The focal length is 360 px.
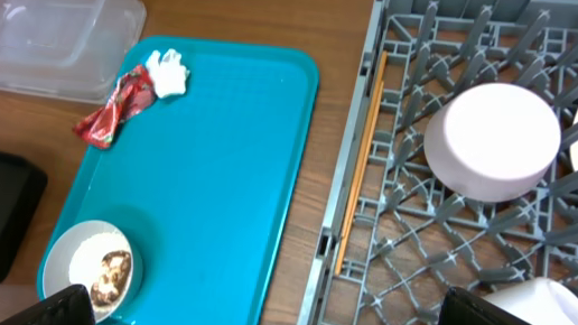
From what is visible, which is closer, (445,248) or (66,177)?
(445,248)

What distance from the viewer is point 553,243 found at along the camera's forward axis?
367 millimetres

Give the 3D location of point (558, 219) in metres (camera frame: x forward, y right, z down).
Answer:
(0.385, 0.274, 0.058)

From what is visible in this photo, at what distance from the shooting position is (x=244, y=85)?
1.684 feet

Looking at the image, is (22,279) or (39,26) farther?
(39,26)

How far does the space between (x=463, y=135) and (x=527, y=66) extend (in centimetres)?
10.5

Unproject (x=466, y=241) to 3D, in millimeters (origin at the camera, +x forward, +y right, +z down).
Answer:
(384, 182, 82)

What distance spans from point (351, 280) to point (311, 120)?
0.21 metres

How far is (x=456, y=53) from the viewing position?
0.47 m

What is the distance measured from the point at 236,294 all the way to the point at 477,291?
0.840 feet

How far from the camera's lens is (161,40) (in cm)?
54.9

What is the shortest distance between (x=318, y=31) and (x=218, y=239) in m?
0.32

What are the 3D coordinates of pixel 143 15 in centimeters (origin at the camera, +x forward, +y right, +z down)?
(58.0, -23.6, -23.9)

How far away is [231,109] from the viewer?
1.653 ft

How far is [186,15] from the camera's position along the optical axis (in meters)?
0.58

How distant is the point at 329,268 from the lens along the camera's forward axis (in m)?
0.38

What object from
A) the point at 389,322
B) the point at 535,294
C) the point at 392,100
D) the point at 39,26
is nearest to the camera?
the point at 535,294

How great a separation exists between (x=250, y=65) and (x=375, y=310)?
0.36 m

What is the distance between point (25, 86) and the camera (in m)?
0.56

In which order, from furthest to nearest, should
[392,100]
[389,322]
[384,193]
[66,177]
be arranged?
1. [66,177]
2. [392,100]
3. [384,193]
4. [389,322]

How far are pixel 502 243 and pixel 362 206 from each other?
0.469ft

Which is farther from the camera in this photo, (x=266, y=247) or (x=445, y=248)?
(x=266, y=247)

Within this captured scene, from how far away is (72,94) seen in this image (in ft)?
1.79
